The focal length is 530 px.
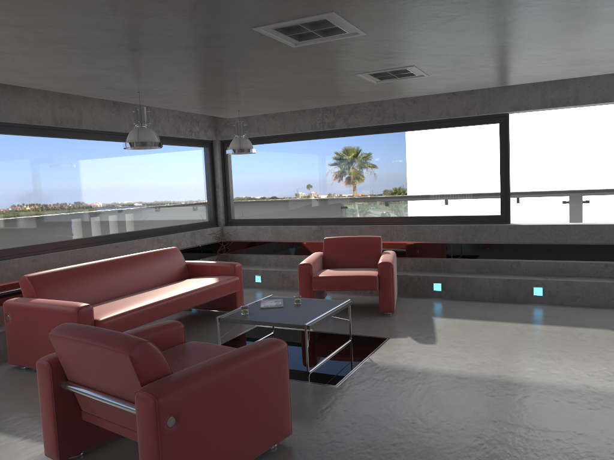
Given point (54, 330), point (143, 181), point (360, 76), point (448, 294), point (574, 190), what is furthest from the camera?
point (574, 190)

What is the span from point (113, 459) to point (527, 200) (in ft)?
26.5

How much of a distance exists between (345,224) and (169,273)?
9.54 feet

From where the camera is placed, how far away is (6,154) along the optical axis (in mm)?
5899

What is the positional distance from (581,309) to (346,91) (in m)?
3.80

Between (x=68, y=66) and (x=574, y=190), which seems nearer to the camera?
(x=68, y=66)

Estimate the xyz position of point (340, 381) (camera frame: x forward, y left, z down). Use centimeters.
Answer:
(439, -27, 125)

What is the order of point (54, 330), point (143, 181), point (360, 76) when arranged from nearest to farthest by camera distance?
point (54, 330) < point (360, 76) < point (143, 181)

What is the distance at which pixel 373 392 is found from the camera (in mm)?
4144

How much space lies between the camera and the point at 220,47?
381 centimetres

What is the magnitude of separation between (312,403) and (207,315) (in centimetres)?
322

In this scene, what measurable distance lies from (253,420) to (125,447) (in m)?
0.97

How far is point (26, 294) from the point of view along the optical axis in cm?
517

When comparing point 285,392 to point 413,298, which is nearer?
point 285,392

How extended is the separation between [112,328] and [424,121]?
5078 millimetres

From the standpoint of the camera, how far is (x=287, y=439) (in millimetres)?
3429

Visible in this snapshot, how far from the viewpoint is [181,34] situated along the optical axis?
11.3 feet

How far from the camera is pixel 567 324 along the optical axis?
571 centimetres

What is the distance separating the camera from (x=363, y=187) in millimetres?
8225

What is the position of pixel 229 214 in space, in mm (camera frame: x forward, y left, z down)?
(9327, 1362, -268)

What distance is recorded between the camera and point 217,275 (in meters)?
6.89

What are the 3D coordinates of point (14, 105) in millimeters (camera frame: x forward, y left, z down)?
(5828, 3204, -1364)

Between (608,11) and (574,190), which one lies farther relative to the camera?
(574,190)
